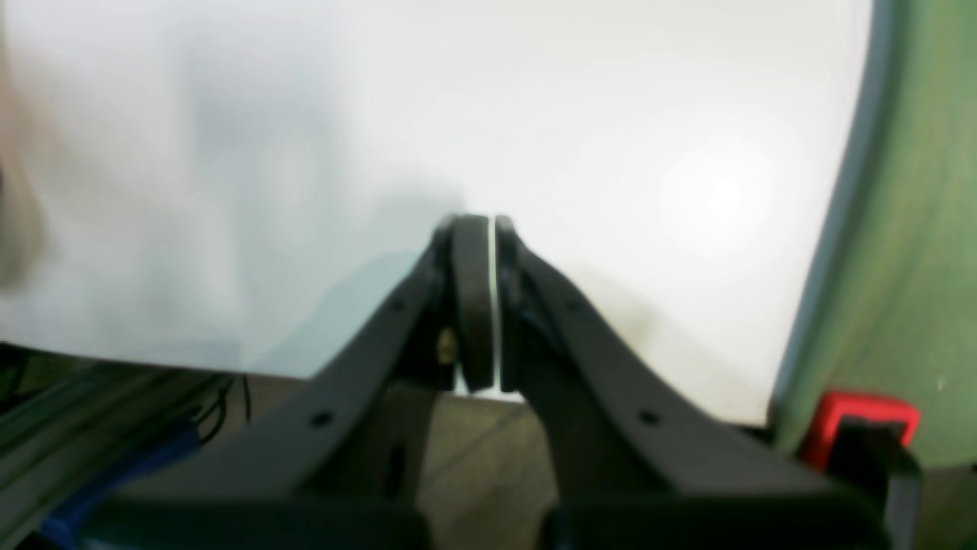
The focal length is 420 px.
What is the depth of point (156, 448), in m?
0.342
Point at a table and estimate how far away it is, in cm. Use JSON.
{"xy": [610, 114], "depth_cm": 12.4}
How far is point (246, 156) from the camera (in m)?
0.141
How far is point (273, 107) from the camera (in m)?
0.135
